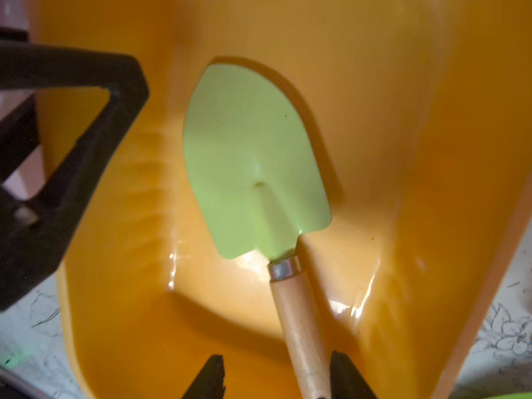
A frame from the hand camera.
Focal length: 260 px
Q: What planar move lines the claw up with the shovel located at (259, 165), no forward motion?
A: 1.1 cm left, 5.3 cm up
Q: The shovel located at (259, 165): still ahead of the fingertips after they advance 20 cm in the direction they face? Answer yes or no.
A: No
